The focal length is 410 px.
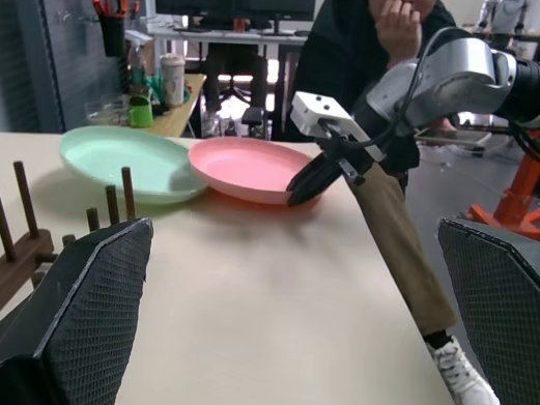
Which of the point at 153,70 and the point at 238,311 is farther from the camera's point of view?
the point at 153,70

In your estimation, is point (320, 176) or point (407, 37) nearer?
point (320, 176)

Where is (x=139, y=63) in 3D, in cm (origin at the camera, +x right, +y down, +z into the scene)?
(-36.2, -38.8, 112.6)

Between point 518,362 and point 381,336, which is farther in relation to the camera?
point 381,336

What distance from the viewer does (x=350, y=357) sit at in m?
0.311

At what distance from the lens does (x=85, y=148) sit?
0.560 meters

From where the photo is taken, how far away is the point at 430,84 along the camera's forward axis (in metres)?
0.406

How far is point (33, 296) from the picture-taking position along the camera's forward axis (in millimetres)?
65

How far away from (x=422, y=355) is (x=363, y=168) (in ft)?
0.706

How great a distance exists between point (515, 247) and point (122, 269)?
7.7 centimetres

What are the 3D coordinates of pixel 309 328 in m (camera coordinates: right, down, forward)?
(0.033, 0.103, 0.335)

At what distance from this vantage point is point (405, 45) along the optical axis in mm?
772

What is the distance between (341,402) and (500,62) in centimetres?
34.7

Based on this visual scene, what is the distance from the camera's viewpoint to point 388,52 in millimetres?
796

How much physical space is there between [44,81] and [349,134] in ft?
3.033

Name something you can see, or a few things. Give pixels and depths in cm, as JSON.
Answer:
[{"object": "person", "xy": [380, 9], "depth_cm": 81.2}]

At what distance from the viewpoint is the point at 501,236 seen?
82mm

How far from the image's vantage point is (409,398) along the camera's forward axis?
0.282 meters
